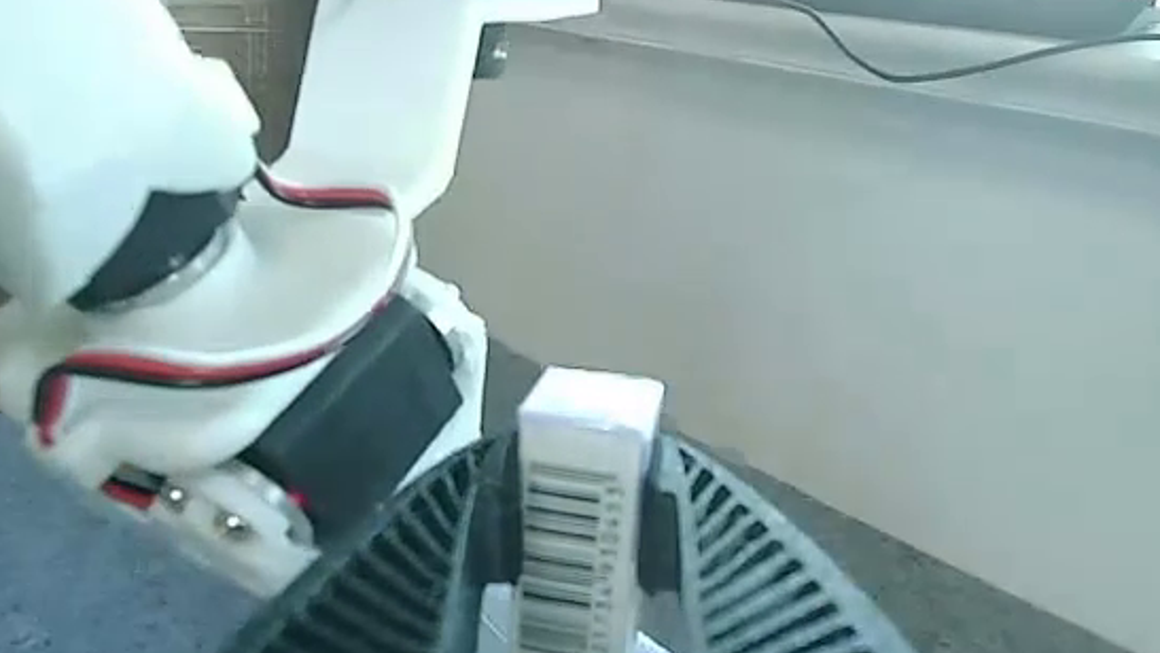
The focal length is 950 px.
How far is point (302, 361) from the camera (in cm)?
12.7
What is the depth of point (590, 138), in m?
0.59
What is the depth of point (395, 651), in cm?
8.9
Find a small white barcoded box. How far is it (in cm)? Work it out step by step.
Pixel: (588, 425)
Edge pixels: (521, 575), (637, 587)
Span in the image = √((637 − 521)² + (587 − 575)²) = 117 px
Actual span ≈ 1.5 cm
Depth = focal length × actual span ÷ span in the image = 950 × 1.5 ÷ 117 = 12.2 cm
